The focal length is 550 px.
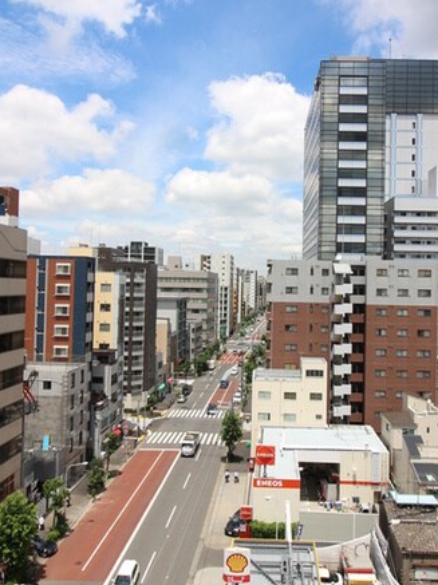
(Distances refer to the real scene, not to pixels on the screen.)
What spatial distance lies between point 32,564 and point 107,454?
21.4m

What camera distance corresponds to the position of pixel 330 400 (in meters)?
58.7

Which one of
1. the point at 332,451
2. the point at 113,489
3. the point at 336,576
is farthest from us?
the point at 113,489

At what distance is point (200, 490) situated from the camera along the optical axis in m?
50.2

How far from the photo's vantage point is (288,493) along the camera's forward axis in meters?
38.2

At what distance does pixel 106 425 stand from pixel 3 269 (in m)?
29.1

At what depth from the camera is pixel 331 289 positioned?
6002 centimetres

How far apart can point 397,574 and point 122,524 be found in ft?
69.0

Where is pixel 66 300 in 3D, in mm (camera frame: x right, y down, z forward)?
(-15807, 851, 58350)

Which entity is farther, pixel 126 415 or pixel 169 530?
pixel 126 415

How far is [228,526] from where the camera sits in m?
40.6

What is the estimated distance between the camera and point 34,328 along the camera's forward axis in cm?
5899

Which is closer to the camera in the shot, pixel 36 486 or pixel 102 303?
pixel 36 486

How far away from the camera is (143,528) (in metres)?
41.8

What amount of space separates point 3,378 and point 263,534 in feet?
66.3

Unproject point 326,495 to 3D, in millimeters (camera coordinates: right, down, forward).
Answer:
(8367, 15839, 42949)

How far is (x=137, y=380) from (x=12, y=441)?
42.9m

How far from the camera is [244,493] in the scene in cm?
4908

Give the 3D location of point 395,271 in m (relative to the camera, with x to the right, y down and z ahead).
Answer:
(18.81, -2.24, 57.69)

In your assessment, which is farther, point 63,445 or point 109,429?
point 109,429

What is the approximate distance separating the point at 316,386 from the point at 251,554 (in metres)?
28.8

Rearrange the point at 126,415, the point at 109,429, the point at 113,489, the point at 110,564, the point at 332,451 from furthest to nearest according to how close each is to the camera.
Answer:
the point at 126,415
the point at 109,429
the point at 113,489
the point at 332,451
the point at 110,564

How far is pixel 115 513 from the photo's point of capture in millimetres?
44664
